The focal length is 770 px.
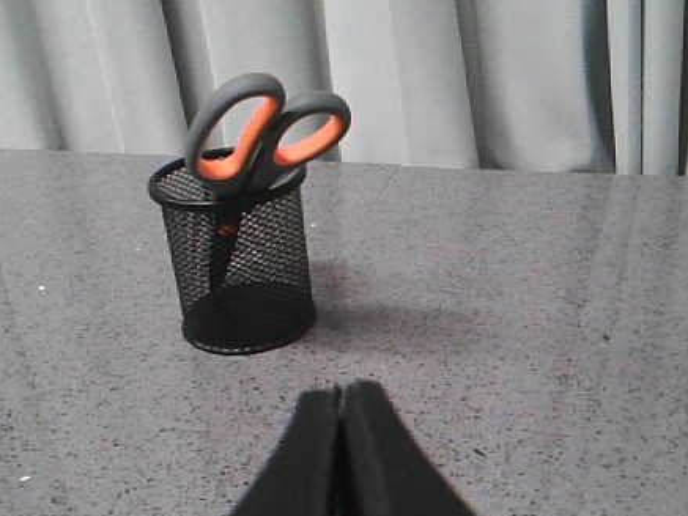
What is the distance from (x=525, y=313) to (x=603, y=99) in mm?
278

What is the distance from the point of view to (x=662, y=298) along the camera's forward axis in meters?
0.464

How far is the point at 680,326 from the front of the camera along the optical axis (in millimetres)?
435

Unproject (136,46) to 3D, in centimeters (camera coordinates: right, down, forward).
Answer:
(-19.8, -20.2, 73.1)

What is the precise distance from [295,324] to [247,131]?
13.6cm

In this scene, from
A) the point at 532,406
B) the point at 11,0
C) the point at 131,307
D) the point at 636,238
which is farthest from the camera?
the point at 11,0

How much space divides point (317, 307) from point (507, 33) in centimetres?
32.3

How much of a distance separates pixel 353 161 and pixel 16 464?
437 millimetres

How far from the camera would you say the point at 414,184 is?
2.145 ft

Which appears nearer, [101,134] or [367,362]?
[367,362]

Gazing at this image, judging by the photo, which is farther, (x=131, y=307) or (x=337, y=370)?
(x=131, y=307)

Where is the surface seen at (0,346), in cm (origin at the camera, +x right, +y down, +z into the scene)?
(-20.6, 5.3, 46.8)

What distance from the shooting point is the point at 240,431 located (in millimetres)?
382

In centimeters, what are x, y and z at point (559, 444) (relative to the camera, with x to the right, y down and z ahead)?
(9.9, 8.5, 35.8)

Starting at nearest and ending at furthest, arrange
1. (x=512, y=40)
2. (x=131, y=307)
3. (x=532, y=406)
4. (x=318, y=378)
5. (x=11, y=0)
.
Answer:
(x=532, y=406) < (x=318, y=378) < (x=131, y=307) < (x=512, y=40) < (x=11, y=0)

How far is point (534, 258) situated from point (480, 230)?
2.20 inches

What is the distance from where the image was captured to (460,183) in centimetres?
64.6

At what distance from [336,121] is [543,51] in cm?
34.5

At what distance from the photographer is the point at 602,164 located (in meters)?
0.677

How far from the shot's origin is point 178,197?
1.484ft

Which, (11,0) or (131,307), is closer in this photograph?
(131,307)

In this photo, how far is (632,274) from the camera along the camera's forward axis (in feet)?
1.616

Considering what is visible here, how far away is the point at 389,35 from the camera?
65.2 centimetres
